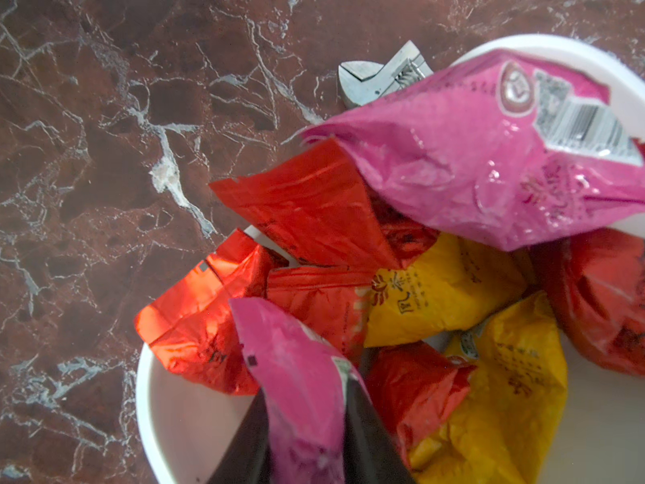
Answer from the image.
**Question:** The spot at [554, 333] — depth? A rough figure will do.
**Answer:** Approx. 12 centimetres

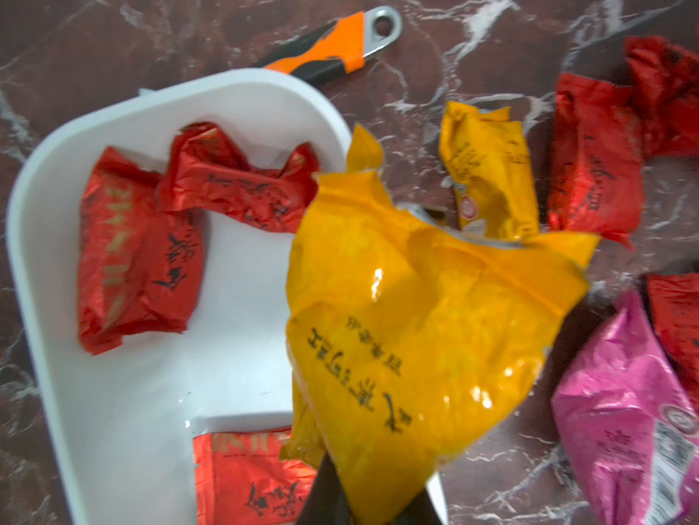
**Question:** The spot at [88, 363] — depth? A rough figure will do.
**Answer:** Approx. 16 centimetres

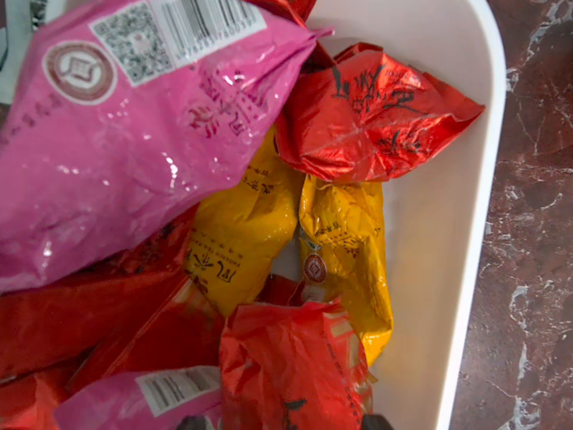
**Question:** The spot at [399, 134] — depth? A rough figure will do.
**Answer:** Approx. 14 centimetres

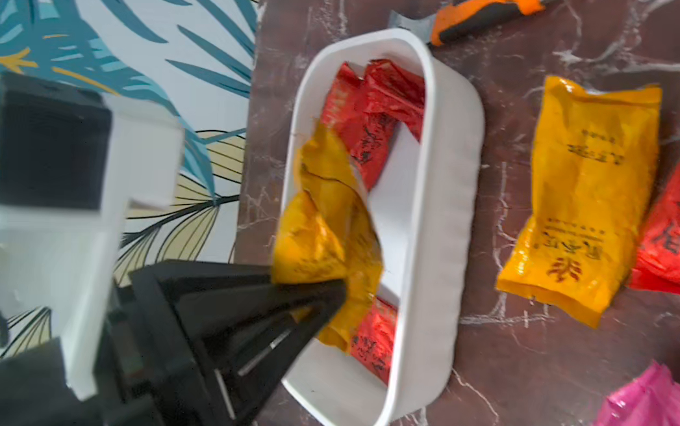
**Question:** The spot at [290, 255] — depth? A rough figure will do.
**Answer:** Approx. 21 centimetres

